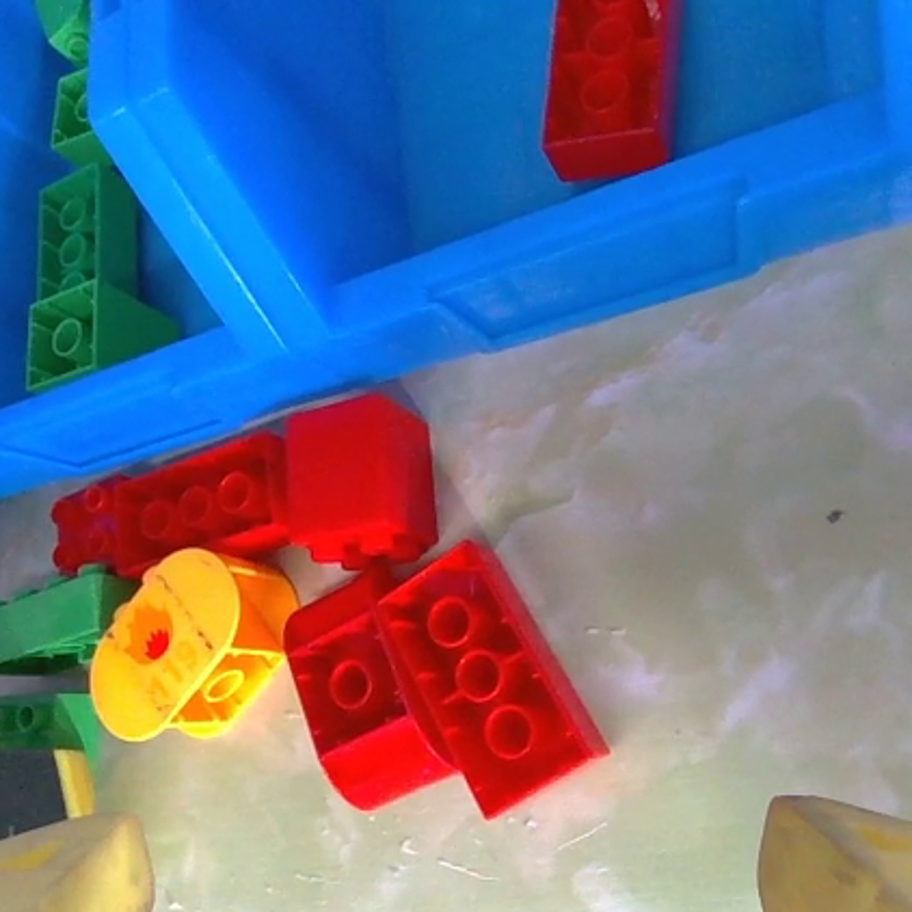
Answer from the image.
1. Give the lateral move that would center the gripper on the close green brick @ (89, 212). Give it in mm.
It comes to 132 millimetres left.
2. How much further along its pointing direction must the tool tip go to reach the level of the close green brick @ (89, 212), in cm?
Something like 26.1 centimetres.
